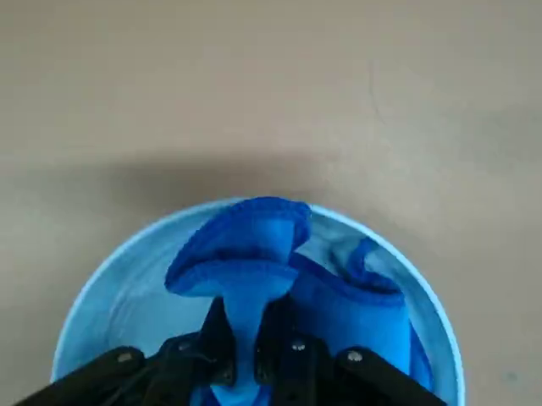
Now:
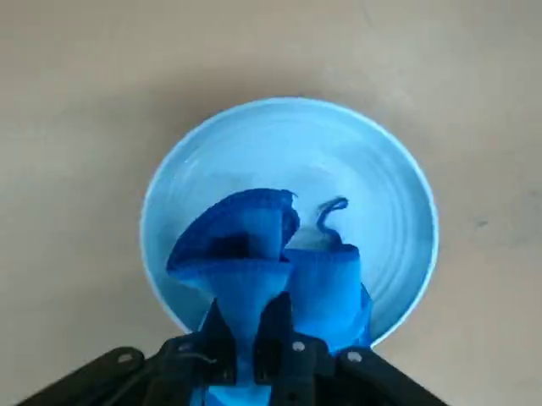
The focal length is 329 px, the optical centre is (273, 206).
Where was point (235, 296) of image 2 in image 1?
moved
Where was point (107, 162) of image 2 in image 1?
[37, 249]
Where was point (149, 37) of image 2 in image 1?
[120, 108]
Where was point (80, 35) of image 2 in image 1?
[36, 95]
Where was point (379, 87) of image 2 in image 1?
[389, 196]
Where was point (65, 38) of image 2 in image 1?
[17, 96]
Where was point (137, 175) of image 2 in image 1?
[73, 269]
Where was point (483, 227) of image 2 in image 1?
[514, 382]
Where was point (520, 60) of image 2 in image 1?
out of view
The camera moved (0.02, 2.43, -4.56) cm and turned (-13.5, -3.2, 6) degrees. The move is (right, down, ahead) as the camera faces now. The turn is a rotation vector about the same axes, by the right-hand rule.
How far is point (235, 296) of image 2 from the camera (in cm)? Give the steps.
Match in image 1: it moved, so can't triangulate
Depth ≈ 12.5 cm
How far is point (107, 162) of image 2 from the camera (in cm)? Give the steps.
Match in image 1: (37, 249)
Lens distortion: small
Without the rotation = (37, 249) rotated by (13.5, 3.2, -6) degrees = (68, 194)
Parallax in x = 68 − 107 = -39 px
Pixels from centre = 68 − 273 = -205 px
Depth = (focal length × move right − pixels from centre × move ahead) ÷ parallax = (329 × 0.02 − (-205) × (-4.56)) ÷ (-39) = (6.58 − 934.8) ÷ (-39) = -928.22 ÷ (-39) = 23.8 cm
